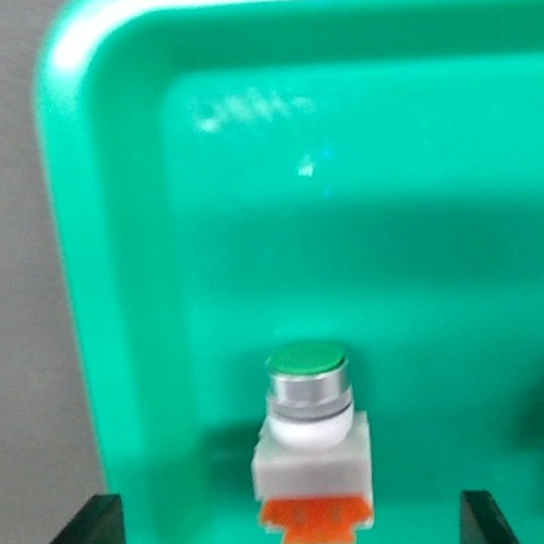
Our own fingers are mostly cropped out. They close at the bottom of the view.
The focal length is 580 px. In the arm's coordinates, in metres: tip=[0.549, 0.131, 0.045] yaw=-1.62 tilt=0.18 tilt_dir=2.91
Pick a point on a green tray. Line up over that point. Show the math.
Green tray: at (477, 173)
Where the gripper would land: (301, 488)
Offset right in the picture ≈ 0.056 m
Offset up in the picture ≈ 0.096 m
Picture right, in the arm's axes = (cos(yaw), sin(yaw)) = (cos(-1.62), sin(-1.62)) = (-0.049, -0.999)
Picture up, in the arm's axes = (-sin(yaw), cos(yaw)) = (0.999, -0.049)
Move = offset right × picture right + offset up × picture up = 0.056 × (-0.049, -0.999) + 0.096 × (0.999, -0.049) = (0.093, -0.061) m
Goal = tip + move = (0.549, 0.131) + (0.093, -0.061) = (0.642, 0.070) m
Distance to move = √(0.093² + (-0.061)²) = 0.111 m
Lined up to begin with (within 0.02 m)? 0.111 ≥ 0.02, so no
